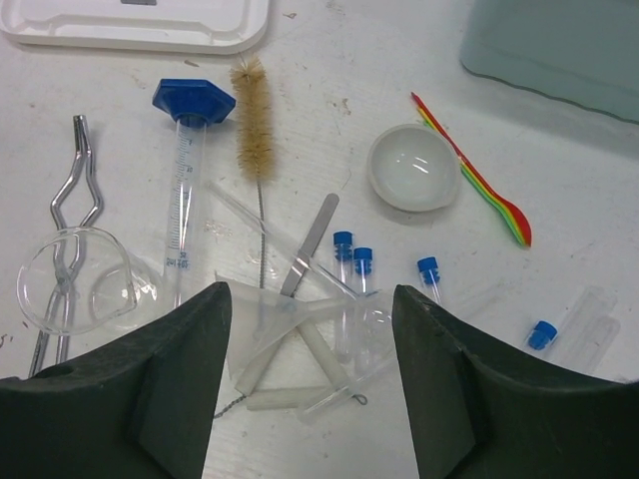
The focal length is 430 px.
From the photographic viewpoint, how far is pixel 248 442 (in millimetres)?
264

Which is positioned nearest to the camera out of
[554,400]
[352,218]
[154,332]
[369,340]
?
[554,400]

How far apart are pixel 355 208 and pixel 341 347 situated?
0.098 meters

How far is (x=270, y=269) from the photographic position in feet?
0.969

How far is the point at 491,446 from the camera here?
66mm

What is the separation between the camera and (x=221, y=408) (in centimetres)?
26.9

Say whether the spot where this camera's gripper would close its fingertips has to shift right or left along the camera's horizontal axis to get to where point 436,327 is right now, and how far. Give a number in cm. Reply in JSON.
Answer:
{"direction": "right", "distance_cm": 3.0}

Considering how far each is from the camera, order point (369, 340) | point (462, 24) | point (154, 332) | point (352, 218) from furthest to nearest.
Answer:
point (462, 24), point (352, 218), point (369, 340), point (154, 332)

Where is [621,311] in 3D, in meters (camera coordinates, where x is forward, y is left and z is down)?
(0.295, -0.208, 0.050)

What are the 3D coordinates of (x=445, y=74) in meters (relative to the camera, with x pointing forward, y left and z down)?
(0.347, -0.102, -0.133)

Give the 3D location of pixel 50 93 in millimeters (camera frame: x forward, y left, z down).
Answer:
(331, 208, -113)

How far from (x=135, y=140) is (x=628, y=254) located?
0.369 meters

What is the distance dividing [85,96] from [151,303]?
17.4 cm

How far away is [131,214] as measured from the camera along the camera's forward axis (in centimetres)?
30.5

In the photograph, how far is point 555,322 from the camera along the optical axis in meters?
0.292

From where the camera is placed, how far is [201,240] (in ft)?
0.984

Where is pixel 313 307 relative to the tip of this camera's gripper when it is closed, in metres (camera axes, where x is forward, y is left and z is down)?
(0.137, 0.001, 0.027)

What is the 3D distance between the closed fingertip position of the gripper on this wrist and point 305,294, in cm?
14.2

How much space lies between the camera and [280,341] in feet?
0.921

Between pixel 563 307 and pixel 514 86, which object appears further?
pixel 514 86

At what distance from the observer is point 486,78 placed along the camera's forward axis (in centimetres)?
34.7

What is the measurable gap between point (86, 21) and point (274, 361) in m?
0.309

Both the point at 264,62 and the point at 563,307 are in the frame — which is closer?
the point at 563,307

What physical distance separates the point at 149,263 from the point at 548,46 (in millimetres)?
309

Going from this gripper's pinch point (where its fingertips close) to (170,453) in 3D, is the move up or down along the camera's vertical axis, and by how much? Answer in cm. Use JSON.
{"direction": "down", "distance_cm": 2.5}

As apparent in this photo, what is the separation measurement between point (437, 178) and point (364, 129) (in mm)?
69

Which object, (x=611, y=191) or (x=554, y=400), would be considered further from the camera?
(x=611, y=191)
